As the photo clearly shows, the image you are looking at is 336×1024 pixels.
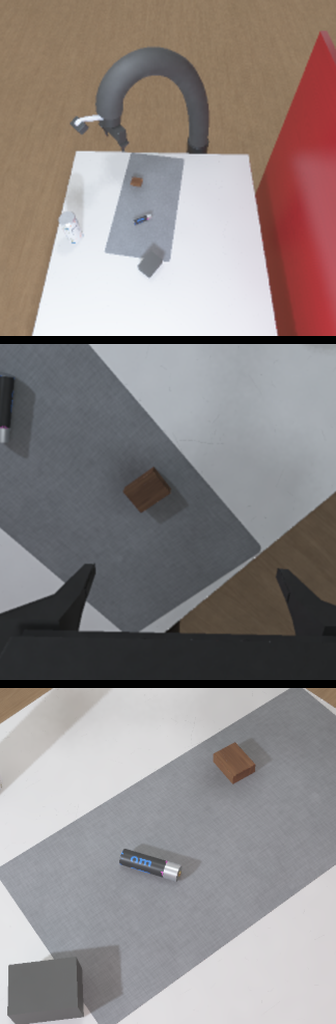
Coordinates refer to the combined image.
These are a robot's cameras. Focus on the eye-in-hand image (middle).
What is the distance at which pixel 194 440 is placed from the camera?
36.9 centimetres

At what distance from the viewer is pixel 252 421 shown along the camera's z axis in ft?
1.173

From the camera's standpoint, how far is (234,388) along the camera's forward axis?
0.346 meters

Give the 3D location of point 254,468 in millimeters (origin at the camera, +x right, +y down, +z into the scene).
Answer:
(94, -47, 378)

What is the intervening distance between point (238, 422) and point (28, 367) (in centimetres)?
21.2

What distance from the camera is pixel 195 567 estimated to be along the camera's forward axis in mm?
433

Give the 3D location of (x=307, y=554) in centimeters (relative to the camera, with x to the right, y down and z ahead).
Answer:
(57.0, 17.3, 142.0)

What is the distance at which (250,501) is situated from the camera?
1.293 feet

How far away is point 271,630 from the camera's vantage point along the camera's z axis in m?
1.595

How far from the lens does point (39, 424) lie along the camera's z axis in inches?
14.54

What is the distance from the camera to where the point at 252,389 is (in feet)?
1.132
